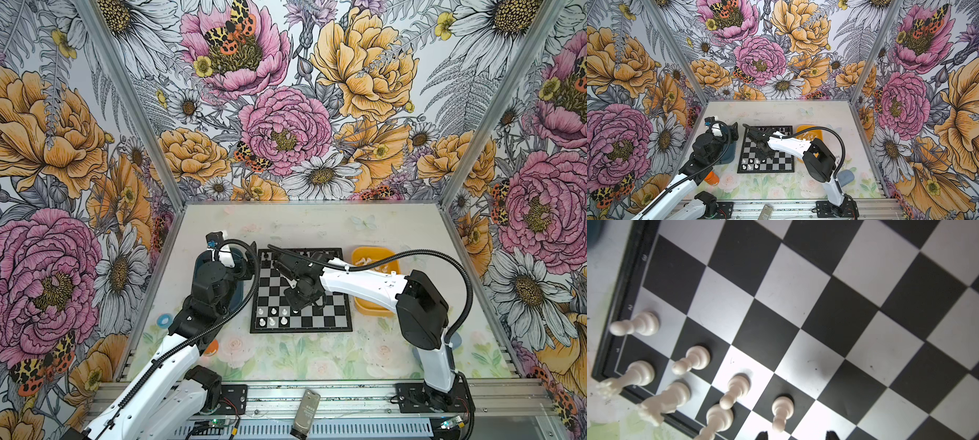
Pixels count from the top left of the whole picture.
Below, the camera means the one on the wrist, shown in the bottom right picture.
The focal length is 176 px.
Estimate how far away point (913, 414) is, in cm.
12.4
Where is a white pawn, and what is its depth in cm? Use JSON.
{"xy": [782, 410], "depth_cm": 12.0}
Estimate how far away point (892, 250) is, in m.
0.102
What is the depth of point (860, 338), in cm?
11.5
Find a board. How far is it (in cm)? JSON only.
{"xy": [876, 311], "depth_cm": 11.0}
